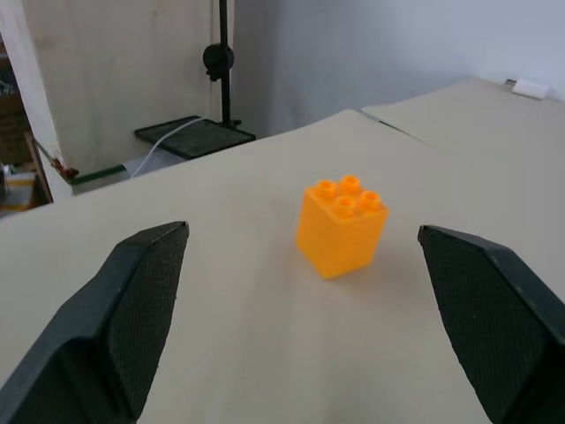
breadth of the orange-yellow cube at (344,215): 5cm.
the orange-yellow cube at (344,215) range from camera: 18cm.
